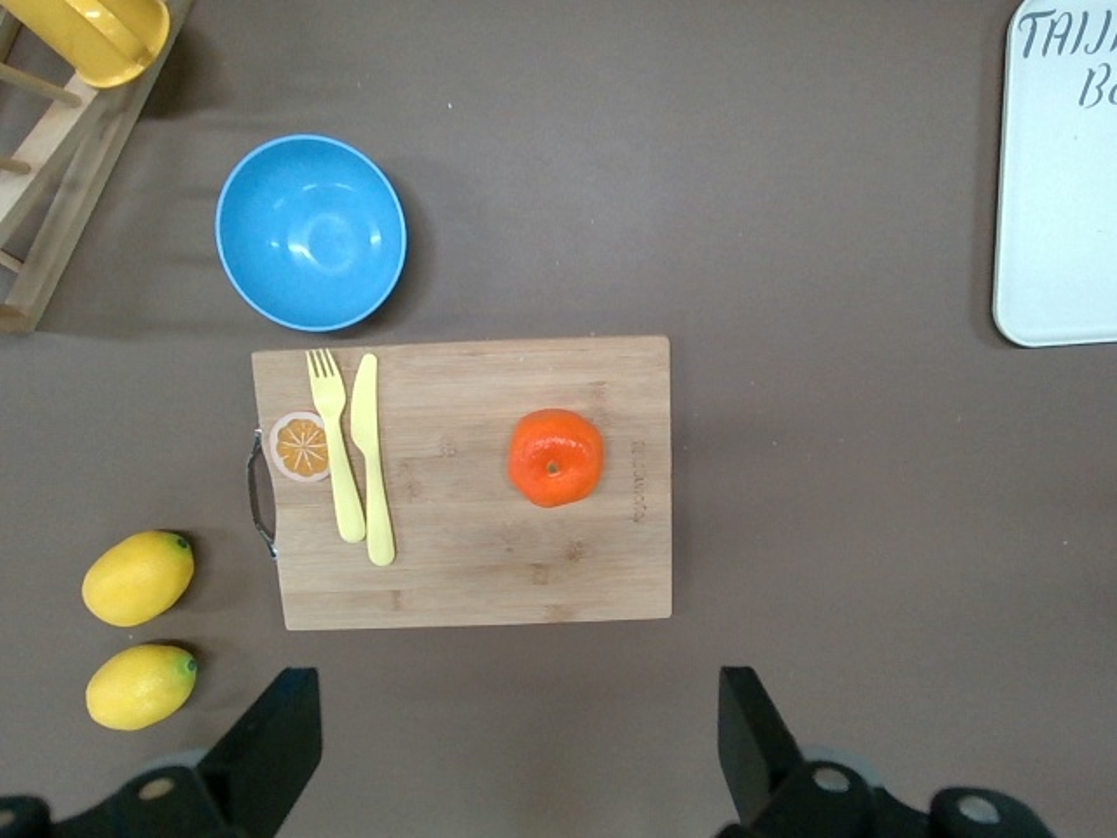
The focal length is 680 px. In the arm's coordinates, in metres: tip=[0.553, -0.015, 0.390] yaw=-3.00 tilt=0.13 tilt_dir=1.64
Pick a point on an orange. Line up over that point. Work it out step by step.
Orange: pixel (555, 453)
Going straight down, the gripper lands at: (554, 407)
Error right in the picture ~ 0.001 m
Error up in the picture ~ -0.025 m
Picture right, in the arm's axes = (cos(yaw), sin(yaw)) = (cos(-3.00), sin(-3.00)) = (-0.990, -0.141)
Picture up, in the arm's axes = (-sin(yaw), cos(yaw)) = (0.141, -0.990)
Move = error right * picture right + error up * picture up = 0.001 * (-0.990, -0.141) + (-0.025) * (0.141, -0.990) = (-0.005, 0.025) m
Target = tip + move = (0.553, -0.015) + (-0.005, 0.025) = (0.548, 0.010) m
Length of the move = sqrt((-0.005)**2 + 0.025**2) = 0.025 m
Already lined up (within 0.02 m)? 0.025 >= 0.02, so no
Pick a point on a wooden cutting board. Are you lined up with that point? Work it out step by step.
Wooden cutting board: pixel (486, 557)
Going straight down, the gripper lands at: (554, 407)
Error right in the picture ~ -0.060 m
Error up in the picture ~ -0.129 m
Picture right, in the arm's axes = (cos(yaw), sin(yaw)) = (cos(-3.00), sin(-3.00)) = (-0.990, -0.141)
Picture up, in the arm's axes = (-sin(yaw), cos(yaw)) = (0.141, -0.990)
Move = error right * picture right + error up * picture up = -0.060 * (-0.990, -0.141) + (-0.129) * (0.141, -0.990) = (0.041, 0.136) m
Target = tip + move = (0.553, -0.015) + (0.041, 0.136) = (0.594, 0.121) m
Length of the move = sqrt(0.041**2 + 0.136**2) = 0.142 m
Lined up (within 0.02 m)? 0.142 >= 0.02, so no
